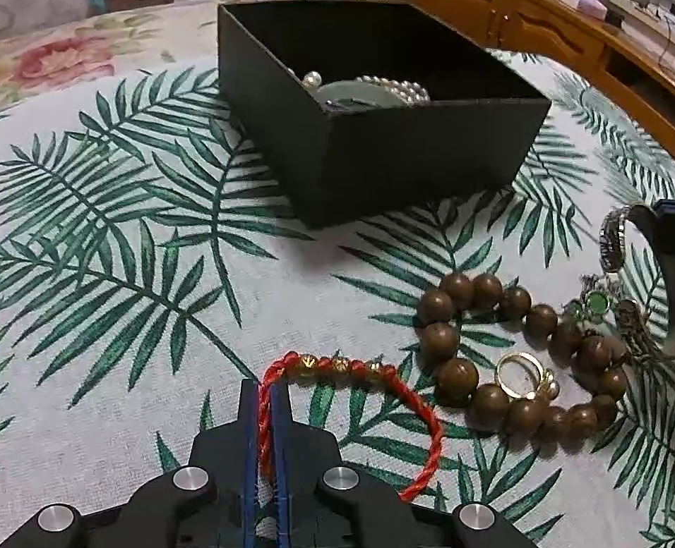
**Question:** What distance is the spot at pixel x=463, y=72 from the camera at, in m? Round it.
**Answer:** 0.23 meters

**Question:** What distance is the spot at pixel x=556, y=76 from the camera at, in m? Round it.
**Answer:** 0.38 meters

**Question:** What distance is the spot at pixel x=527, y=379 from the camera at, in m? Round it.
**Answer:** 0.15 meters

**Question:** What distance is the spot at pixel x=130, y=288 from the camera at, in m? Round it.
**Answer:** 0.14 meters

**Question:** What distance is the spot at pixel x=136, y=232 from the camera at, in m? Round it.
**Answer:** 0.16 meters

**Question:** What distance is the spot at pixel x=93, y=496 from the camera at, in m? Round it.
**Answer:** 0.10 meters

